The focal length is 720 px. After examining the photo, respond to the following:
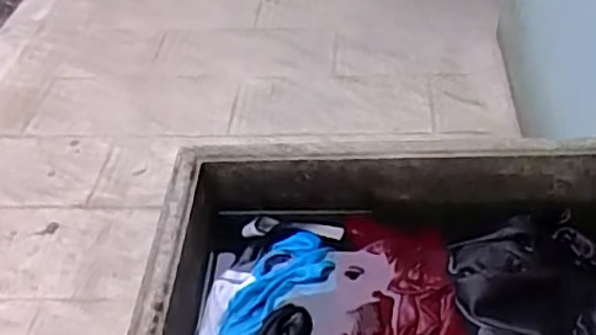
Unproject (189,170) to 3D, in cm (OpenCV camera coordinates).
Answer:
(-11.7, 0.4, 79.4)

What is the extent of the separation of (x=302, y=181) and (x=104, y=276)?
0.935 metres

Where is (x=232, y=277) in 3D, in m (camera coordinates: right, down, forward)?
(-0.070, 0.120, 0.787)

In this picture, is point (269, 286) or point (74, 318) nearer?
point (269, 286)

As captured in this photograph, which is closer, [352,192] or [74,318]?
[352,192]

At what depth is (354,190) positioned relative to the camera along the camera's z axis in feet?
2.709

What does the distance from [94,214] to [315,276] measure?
1.107 meters

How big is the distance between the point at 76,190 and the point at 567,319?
141.2cm

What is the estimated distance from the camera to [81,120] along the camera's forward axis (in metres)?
2.041

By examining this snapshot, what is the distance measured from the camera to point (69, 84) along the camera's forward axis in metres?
2.188

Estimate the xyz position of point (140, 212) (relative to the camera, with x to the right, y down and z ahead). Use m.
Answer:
(-0.375, 0.109, 1.780)

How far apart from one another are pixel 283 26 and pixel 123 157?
2.123 feet

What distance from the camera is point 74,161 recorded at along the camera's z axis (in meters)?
1.932

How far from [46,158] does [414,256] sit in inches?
55.05

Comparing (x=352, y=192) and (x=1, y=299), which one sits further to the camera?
(x=1, y=299)

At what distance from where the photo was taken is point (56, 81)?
2195mm

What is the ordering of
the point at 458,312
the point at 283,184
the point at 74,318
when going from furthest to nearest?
the point at 74,318 → the point at 283,184 → the point at 458,312

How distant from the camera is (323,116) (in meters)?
1.969

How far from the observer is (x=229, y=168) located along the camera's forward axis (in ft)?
2.704

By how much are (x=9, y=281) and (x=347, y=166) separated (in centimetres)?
111.9

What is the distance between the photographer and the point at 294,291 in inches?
29.93

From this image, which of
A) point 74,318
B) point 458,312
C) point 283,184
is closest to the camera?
point 458,312

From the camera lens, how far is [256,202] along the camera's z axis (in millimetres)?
845
